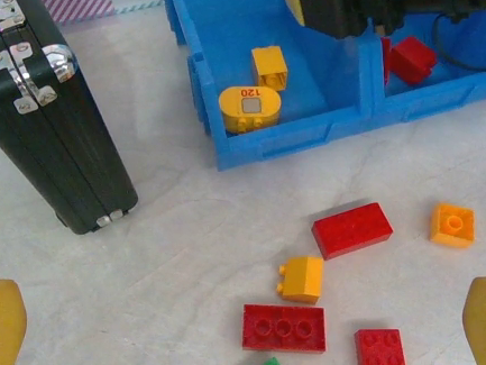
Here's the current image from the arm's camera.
Horizontally in the image, the black case near (19, 84) is, relative to the red lego near (294, 329), to the left.
In this shot, the vertical image direction of the red lego near (294, 329) with respect to the black case near (19, 84) is down.
